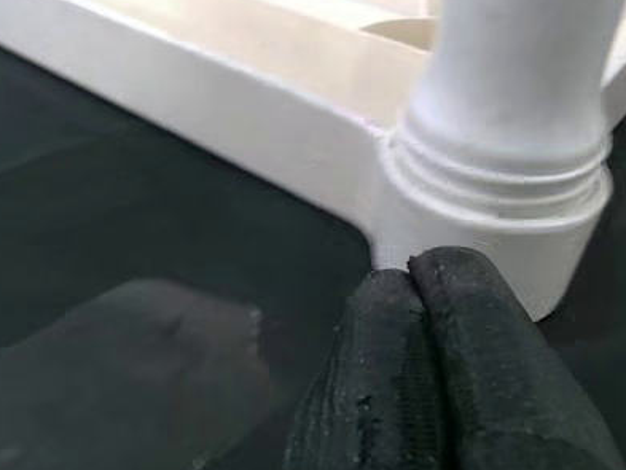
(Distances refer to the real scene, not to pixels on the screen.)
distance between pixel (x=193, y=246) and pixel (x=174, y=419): 54 millimetres.
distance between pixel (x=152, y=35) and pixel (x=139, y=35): 7 millimetres.
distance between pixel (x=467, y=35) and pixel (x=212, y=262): 83 millimetres.
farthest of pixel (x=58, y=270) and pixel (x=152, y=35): Pixel (x=152, y=35).
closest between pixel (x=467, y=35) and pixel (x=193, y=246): Pixel (x=467, y=35).
